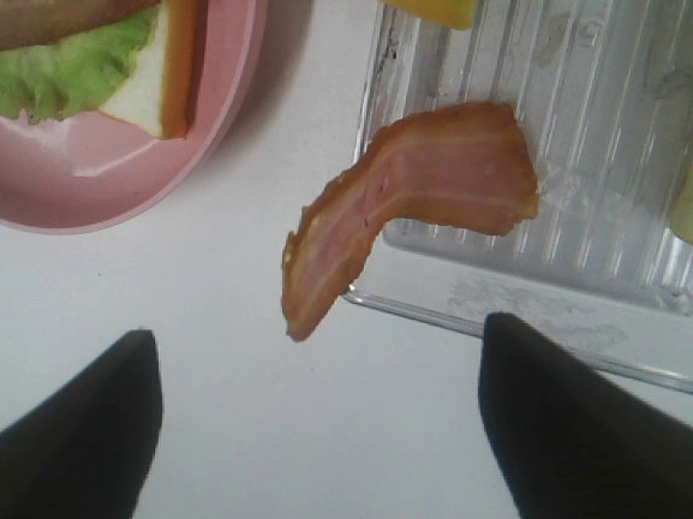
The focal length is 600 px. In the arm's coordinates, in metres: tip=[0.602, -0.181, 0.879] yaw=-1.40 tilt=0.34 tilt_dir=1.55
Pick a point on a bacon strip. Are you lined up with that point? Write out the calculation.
Bacon strip: at (454, 167)
Going straight down, the gripper lands at: (402, 208)
Gap right in the image ≈ 0.017 m
Gap up in the image ≈ 0.014 m
Image right, in the arm's axes = (cos(yaw), sin(yaw)) = (cos(-1.40), sin(-1.40)) = (0.170, -0.985)
Image up, in the arm's axes = (-sin(yaw), cos(yaw)) = (0.985, 0.170)
Move = gap right × image right + gap up × image up = 0.017 × (0.170, -0.985) + 0.014 × (0.985, 0.170) = (0.017, -0.014) m
Target = tip + move = (0.602, -0.181) + (0.017, -0.014) = (0.619, -0.195) m
Length of the move = √(0.017² + (-0.014)²) = 0.022 m
Lined up (within 0.02 m)? 0.022 ≥ 0.02, so no
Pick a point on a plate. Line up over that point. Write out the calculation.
Plate: at (83, 173)
Going straight down, the gripper lands at: (402, 208)
Gap right in the image ≈ -0.151 m
Gap up in the image ≈ -0.004 m
Image right, in the arm's axes = (cos(yaw), sin(yaw)) = (cos(-1.40), sin(-1.40)) = (0.170, -0.985)
Image up, in the arm's axes = (-sin(yaw), cos(yaw)) = (0.985, 0.170)
Move = gap right × image right + gap up × image up = -0.151 × (0.170, -0.985) + (-0.004) × (0.985, 0.170) = (-0.030, 0.148) m
Target = tip + move = (0.602, -0.181) + (-0.030, 0.148) = (0.572, -0.033) m
Length of the move = √((-0.030)² + 0.148²) = 0.151 m
Already lined up (within 0.02 m)? 0.151 ≥ 0.02, so no
